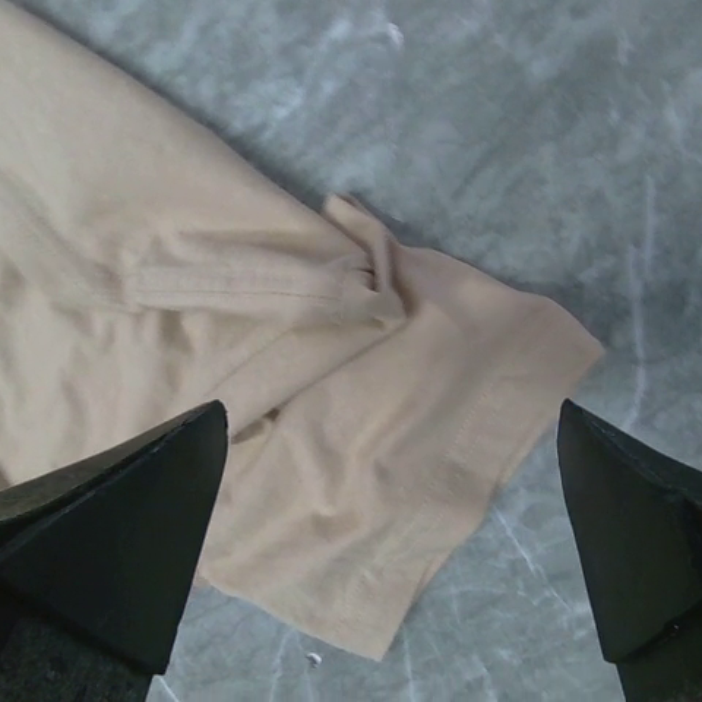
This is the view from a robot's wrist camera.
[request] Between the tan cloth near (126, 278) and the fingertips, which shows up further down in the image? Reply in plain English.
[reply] In the image, the fingertips appear further down.
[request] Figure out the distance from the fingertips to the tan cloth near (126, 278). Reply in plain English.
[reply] Distance from the fingertips to the tan cloth near (126, 278): 0.153 metres.
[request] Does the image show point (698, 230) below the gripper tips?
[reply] No.
